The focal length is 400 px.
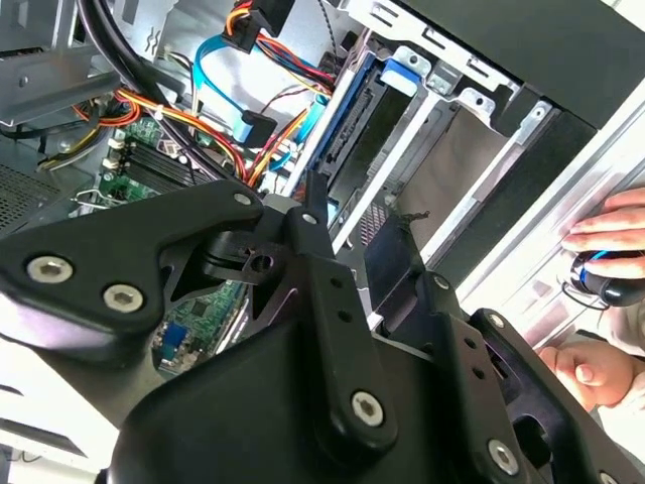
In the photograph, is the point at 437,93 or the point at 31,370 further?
the point at 437,93

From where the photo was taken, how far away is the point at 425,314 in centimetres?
11.2

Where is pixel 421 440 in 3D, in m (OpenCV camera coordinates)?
(0.018, 0.037, 0.073)

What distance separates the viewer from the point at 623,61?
0.506 ft

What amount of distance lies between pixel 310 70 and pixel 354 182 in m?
0.071

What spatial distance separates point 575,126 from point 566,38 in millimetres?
36

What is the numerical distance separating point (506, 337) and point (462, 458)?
53 millimetres

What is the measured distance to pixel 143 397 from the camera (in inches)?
2.45

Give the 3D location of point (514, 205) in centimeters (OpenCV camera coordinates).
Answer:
(9.1, -1.6, 18.7)

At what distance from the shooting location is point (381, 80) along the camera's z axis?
18.3 centimetres

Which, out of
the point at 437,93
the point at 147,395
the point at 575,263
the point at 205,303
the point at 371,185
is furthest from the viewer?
the point at 205,303

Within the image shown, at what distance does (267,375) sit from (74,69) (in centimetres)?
26.2

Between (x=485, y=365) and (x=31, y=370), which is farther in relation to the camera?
(x=485, y=365)

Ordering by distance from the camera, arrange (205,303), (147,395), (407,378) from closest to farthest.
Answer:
(147,395)
(407,378)
(205,303)

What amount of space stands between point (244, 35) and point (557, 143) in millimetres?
152

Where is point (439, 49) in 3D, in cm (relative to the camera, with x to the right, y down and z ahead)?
(4.8, -7.7, 16.0)

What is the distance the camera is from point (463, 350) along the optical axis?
0.092m

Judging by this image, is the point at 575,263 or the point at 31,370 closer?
the point at 31,370

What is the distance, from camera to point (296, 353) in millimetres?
76

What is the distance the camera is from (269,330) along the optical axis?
3.15 inches

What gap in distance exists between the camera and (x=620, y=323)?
0.408m

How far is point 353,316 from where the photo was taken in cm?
8.3
